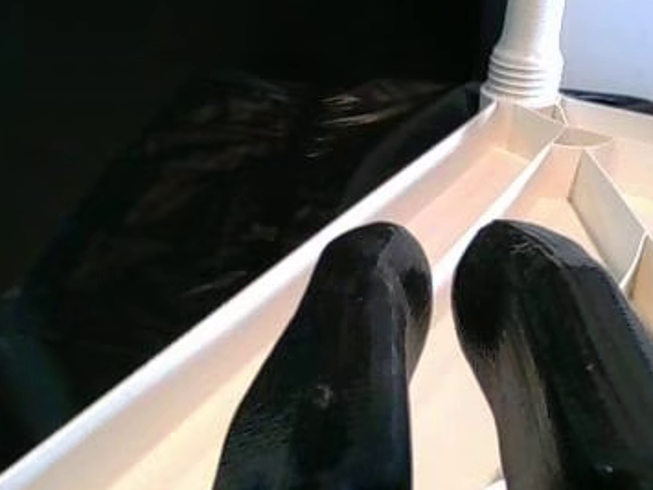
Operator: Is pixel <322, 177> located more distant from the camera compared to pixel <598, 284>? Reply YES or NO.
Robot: YES
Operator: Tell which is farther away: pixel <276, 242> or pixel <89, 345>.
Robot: Pixel <276, 242>
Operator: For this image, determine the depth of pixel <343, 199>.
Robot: 395 mm
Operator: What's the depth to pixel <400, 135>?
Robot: 464 mm
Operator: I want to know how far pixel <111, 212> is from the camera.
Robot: 378 mm
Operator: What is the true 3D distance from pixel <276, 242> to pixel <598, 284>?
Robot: 287 mm
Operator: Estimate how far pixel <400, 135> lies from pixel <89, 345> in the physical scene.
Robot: 248 mm
